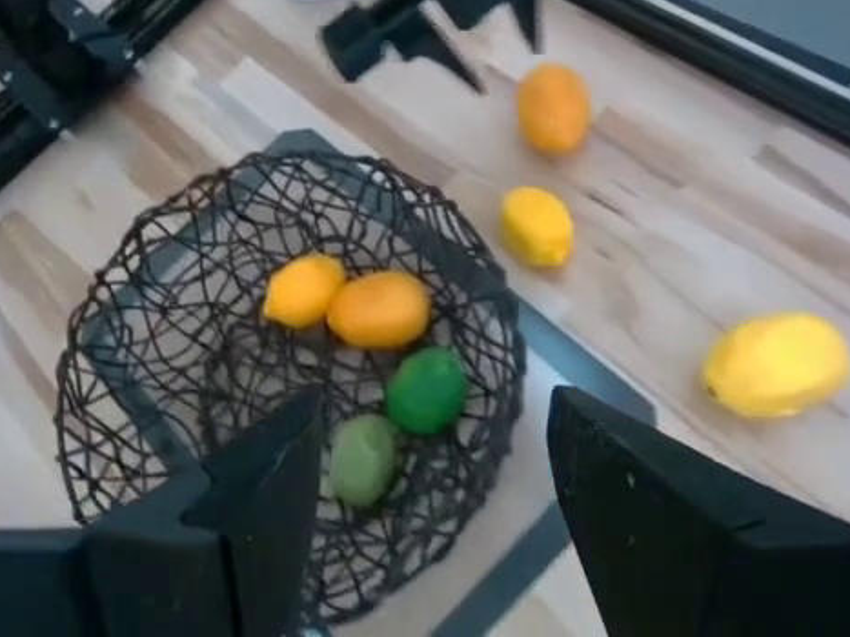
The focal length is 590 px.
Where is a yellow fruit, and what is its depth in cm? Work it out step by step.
Position in the image: (779, 364)
Edges: (756, 319), (797, 413)
Span in pixels = √((797 − 756)² + (413 − 319)²) = 103 px
True span ≈ 6.1 cm
Distance from the camera = focal length × true span ÷ span in pixels = 590 × 6.1 ÷ 103 = 34.9 cm
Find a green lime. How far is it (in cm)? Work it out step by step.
Position in the image: (428, 383)
Edges: (426, 348), (426, 434)
Span in pixels = 434 − 348 = 86 px
True span ≈ 5.8 cm
Distance from the camera = focal length × true span ÷ span in pixels = 590 × 5.8 ÷ 86 = 39.8 cm
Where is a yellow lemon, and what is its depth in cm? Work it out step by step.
Position in the image: (306, 283)
Edges: (282, 322), (322, 255)
Span in pixels = √((322 − 282)² + (322 − 255)²) = 78 px
True span ≈ 6.0 cm
Distance from the camera = focal length × true span ÷ span in pixels = 590 × 6.0 ÷ 78 = 45.4 cm
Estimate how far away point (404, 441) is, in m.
0.435
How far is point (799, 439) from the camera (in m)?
0.388
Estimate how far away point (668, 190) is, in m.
0.465
